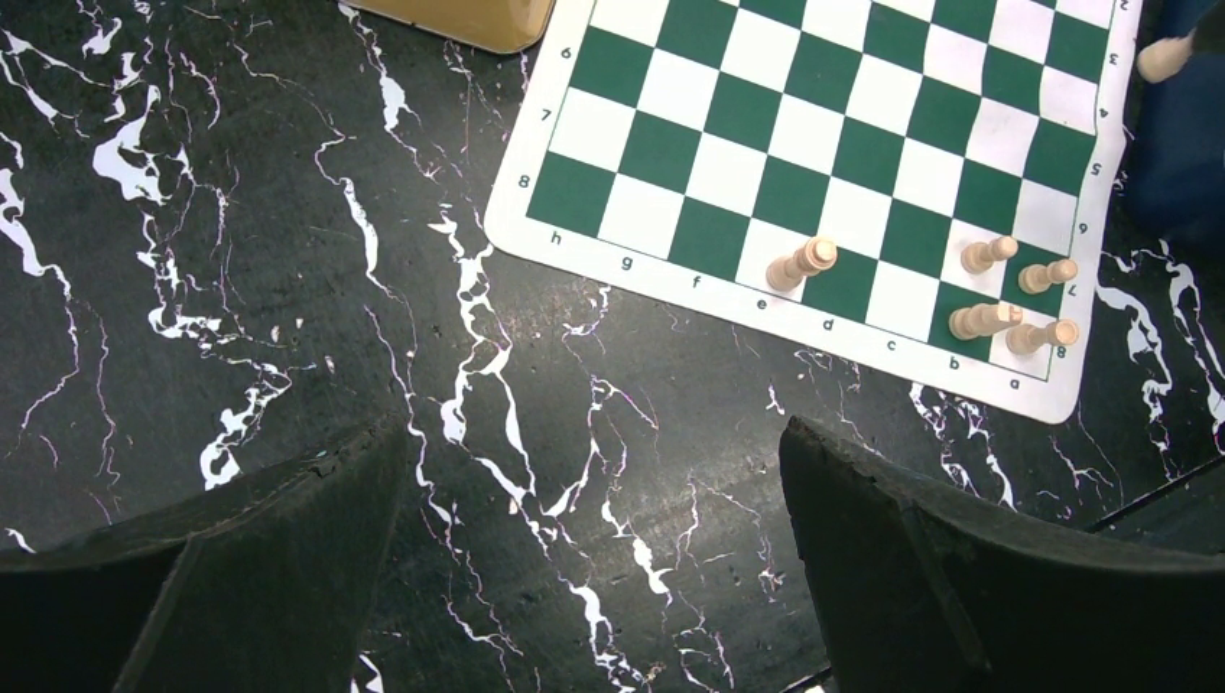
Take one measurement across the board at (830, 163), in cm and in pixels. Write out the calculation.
Real span ~ 33.7 cm
Edges: (521, 108), (1105, 213)
Span in pixels = sqrt((1105 - 521)**2 + (213 - 108)**2) = 593 px
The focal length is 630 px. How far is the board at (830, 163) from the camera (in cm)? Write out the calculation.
Depth = focal length * real span / span in pixels = 630 * 33.7 / 593 = 35.8 cm
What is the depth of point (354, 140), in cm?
30.5
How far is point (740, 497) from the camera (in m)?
0.311
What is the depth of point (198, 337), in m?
0.285
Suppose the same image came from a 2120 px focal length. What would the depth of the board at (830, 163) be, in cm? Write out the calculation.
Depth = focal length * real span / span in pixels = 2120 * 33.7 / 593 = 120.5 cm
